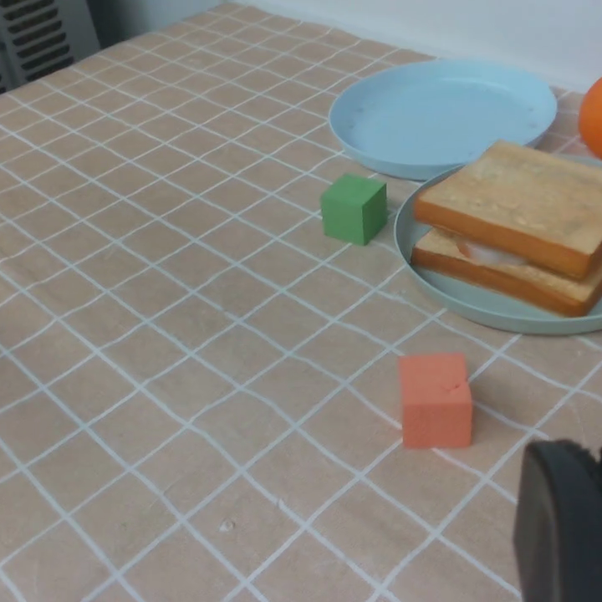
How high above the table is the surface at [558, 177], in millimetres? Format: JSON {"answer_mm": 41}
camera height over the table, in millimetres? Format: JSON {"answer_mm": 320}
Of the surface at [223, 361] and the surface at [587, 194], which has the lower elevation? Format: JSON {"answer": "surface at [223, 361]"}
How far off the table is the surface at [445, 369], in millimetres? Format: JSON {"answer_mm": 34}
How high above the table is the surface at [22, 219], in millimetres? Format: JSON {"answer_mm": 0}
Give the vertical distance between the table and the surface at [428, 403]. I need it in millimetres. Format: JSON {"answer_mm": 33}
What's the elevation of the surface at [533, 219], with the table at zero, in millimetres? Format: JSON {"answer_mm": 47}
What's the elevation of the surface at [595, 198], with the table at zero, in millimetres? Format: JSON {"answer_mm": 41}
